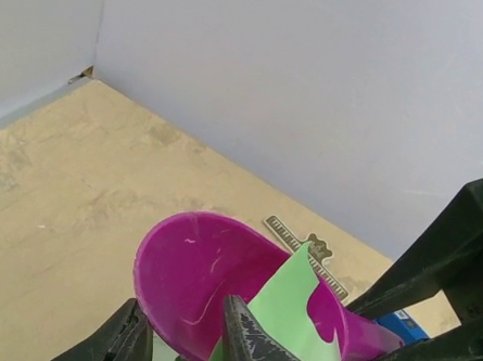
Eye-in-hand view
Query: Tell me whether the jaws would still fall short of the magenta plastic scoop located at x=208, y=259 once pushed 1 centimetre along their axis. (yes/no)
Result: Yes.
